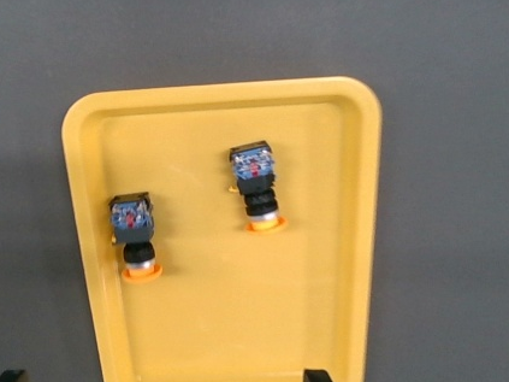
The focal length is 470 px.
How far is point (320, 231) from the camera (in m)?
0.44
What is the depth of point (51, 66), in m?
0.40
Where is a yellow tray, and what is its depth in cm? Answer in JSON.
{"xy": [247, 310], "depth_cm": 47.6}
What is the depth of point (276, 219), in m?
0.41
